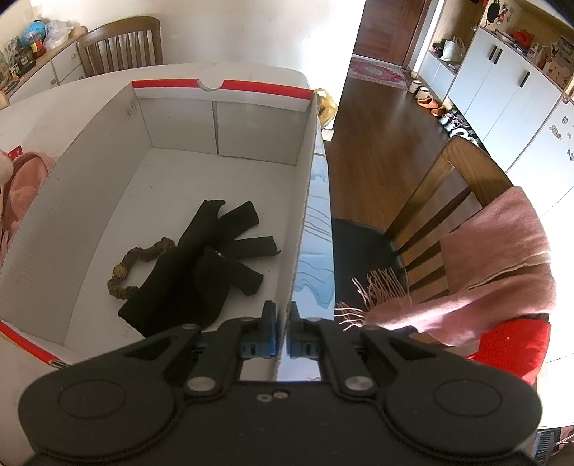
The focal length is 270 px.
Give the depth of the point at (244, 286) relative to the camera.

22.3 cm

How much distance separates the camera from the point at (337, 146)?

146.9 cm

Determine the distance from the point at (244, 286) to the point at (179, 254).

6.1 cm

What's the z-distance of the point at (348, 212) from the camera?

122.7 cm

What is the true 3D distance from the point at (163, 288) to the point at (337, 146)?

148.0 cm

Looking at this photo, what's the depth of the point at (485, 333)?

29.1 cm

What distance separates the point at (163, 288) from the camera?

19.2 cm

